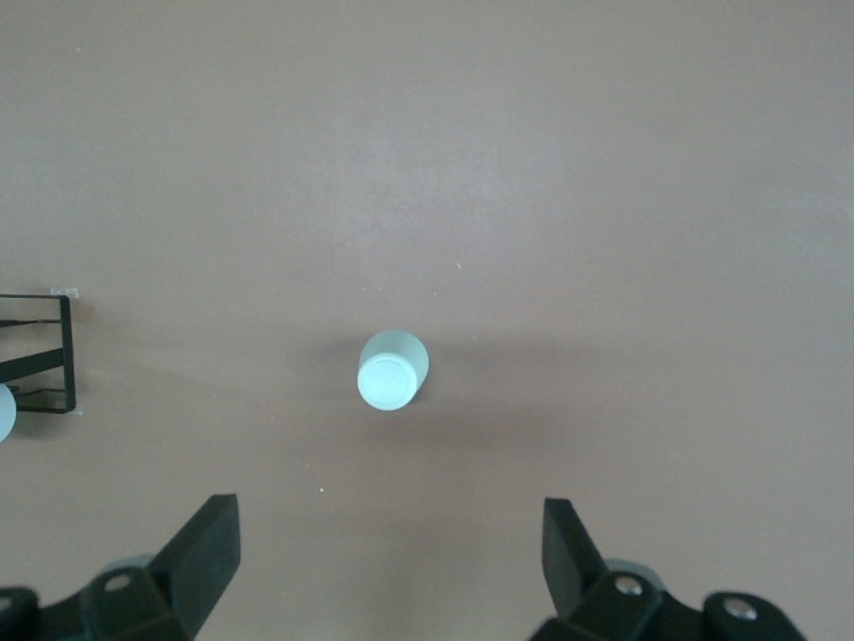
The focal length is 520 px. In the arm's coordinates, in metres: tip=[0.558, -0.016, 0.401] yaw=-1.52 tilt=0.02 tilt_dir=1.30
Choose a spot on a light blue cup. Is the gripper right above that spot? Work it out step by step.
Light blue cup: at (395, 361)
Where the gripper would land: (424, 336)
Offset right in the image ≈ -0.026 m
Offset up in the image ≈ -0.012 m
Image right, in the arm's axes = (cos(yaw), sin(yaw)) = (cos(-1.52), sin(-1.52)) = (0.051, -0.999)
Image up, in the arm's axes = (-sin(yaw), cos(yaw)) = (0.999, 0.051)
Move = offset right × image right + offset up × image up = -0.026 × (0.051, -0.999) + (-0.012) × (0.999, 0.051) = (-0.013, 0.025) m
New position = tip + move = (0.558, -0.016) + (-0.013, 0.025) = (0.545, 0.009) m
Length of the move = √((-0.013)² + 0.025²) = 0.028 m
Lined up (within 0.02 m)? 0.028 ≥ 0.02, so no
